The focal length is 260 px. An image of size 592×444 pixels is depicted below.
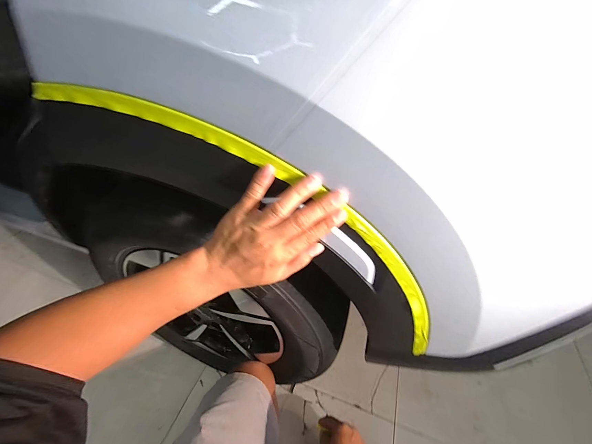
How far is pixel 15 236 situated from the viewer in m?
1.145

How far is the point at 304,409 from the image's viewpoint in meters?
0.774

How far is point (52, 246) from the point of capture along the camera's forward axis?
51.30 inches

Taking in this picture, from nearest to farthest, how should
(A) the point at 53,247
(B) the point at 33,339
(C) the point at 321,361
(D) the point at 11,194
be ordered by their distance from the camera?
(B) the point at 33,339, (C) the point at 321,361, (D) the point at 11,194, (A) the point at 53,247

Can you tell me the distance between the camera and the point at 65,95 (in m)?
0.291

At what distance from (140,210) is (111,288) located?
0.325 m

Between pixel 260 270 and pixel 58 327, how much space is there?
196mm

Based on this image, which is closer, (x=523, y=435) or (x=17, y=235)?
(x=523, y=435)

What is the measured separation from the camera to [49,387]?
23.1 cm

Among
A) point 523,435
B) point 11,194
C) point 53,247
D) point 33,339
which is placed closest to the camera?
point 33,339

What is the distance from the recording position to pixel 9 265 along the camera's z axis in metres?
1.144

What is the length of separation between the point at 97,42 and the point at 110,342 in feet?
1.035

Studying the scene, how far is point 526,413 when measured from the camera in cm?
80.7

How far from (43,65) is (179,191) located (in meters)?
0.335

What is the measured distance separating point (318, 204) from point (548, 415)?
3.639 feet

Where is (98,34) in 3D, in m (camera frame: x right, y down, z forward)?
(-0.210, -0.200, 0.281)

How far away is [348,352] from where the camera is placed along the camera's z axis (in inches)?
33.81

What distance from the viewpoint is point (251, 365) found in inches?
25.52

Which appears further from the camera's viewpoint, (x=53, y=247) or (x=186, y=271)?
(x=53, y=247)

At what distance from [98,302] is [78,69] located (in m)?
0.254

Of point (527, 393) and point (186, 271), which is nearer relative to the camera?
point (186, 271)

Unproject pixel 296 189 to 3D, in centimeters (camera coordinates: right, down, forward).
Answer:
(0.1, -3.2, 25.7)

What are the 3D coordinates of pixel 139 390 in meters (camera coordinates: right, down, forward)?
(-0.481, 0.518, 0.811)
